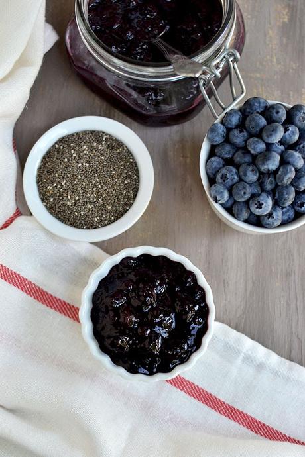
the bowl of chia seeds at (88, 178) span across - 9.3 centimetres
the metal spoon at (178, 58) → the white bowl at (89, 306) length - 17.4 centimetres
the metal clasp width (real) - 2.9 centimetres
the metal spoon depth (from camera) - 51.5 centimetres
